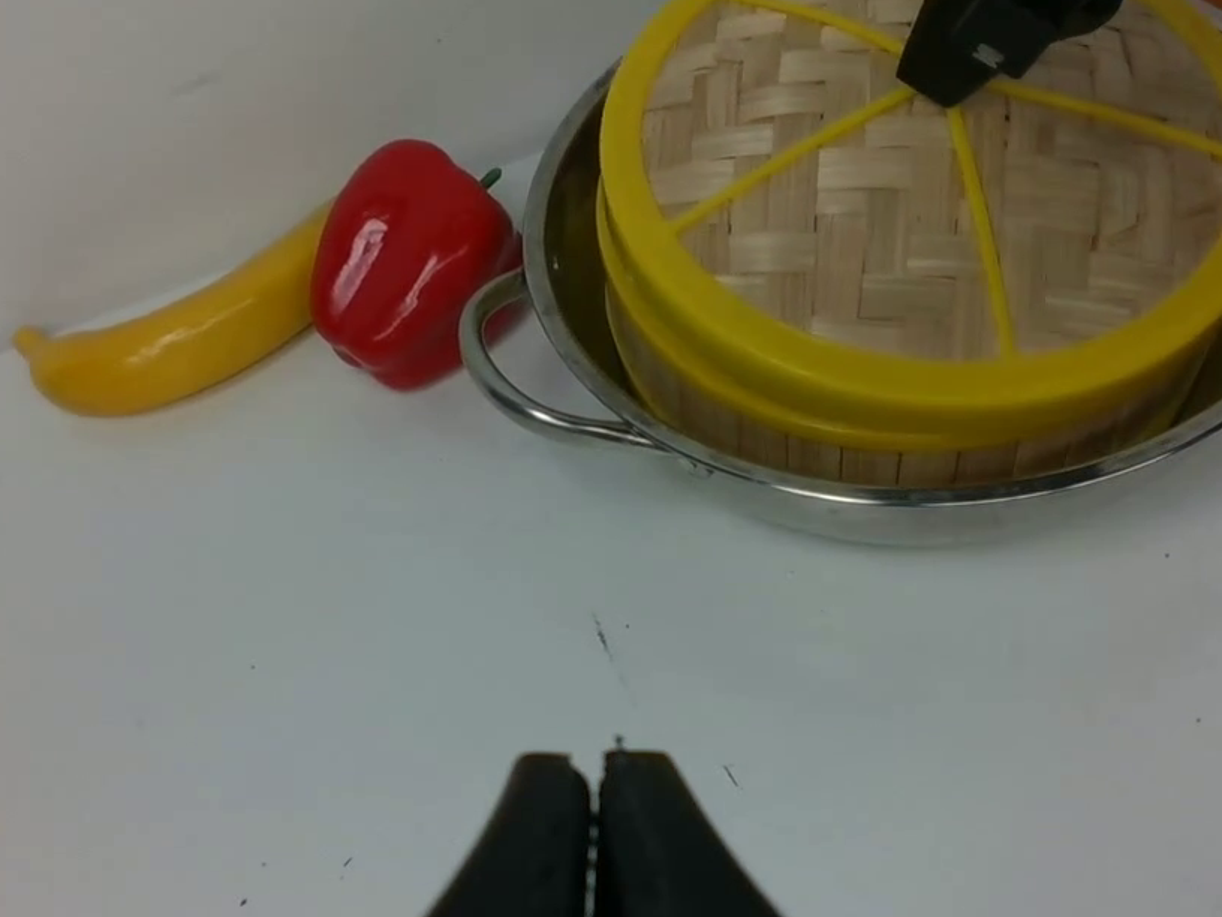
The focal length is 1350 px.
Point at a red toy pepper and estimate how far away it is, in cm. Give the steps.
Location: (420, 238)
Edge pixels: (349, 361), (464, 171)
Apparent size = sqrt((464 - 349)^2 + (361 - 171)^2) = 222 px
Physical size ≈ 8.5 cm
Distance = focal length * physical size / apparent size = 1350 * 8.5 / 222 = 51.7 cm
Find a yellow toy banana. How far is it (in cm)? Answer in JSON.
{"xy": [120, 369], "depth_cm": 54.9}
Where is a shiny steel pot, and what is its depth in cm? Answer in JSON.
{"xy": [873, 516], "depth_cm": 41.5}
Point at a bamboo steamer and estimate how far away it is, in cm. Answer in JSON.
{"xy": [926, 283], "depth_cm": 41.3}
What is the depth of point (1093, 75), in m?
0.44
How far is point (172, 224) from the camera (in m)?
0.59
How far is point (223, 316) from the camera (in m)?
0.55
